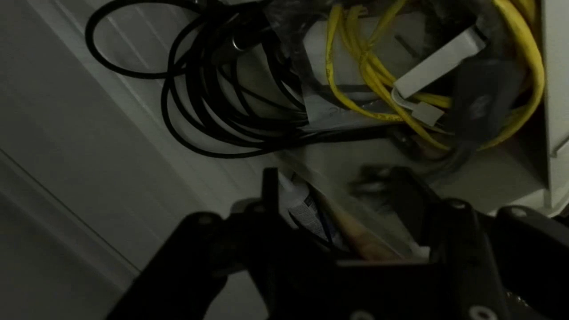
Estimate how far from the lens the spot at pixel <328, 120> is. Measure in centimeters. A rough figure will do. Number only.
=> 33
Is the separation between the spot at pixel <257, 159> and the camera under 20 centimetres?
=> No
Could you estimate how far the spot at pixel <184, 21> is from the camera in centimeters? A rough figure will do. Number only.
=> 33
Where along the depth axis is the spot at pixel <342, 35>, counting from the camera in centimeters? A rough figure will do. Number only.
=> 26
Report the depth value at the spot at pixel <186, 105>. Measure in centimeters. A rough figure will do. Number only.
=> 37
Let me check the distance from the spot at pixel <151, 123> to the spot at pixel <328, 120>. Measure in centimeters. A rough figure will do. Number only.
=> 21
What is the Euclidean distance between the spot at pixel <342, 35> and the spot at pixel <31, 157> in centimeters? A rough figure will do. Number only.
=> 37
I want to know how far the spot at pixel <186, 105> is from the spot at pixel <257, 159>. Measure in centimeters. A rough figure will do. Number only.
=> 11
